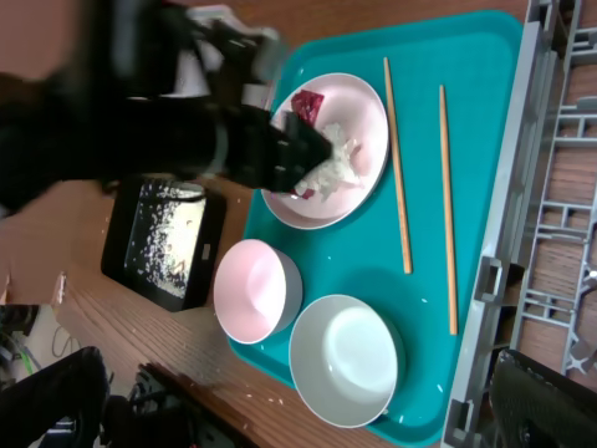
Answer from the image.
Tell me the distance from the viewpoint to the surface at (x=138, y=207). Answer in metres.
Depth: 0.742 m.
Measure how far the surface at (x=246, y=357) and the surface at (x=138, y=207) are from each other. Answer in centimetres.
38.9 cm
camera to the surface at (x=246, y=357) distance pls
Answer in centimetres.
It's 49.6 cm away.
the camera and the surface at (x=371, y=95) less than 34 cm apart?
no
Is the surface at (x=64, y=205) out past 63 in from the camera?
no
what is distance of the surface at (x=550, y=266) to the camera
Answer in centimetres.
The surface at (x=550, y=266) sits about 31.8 cm away.
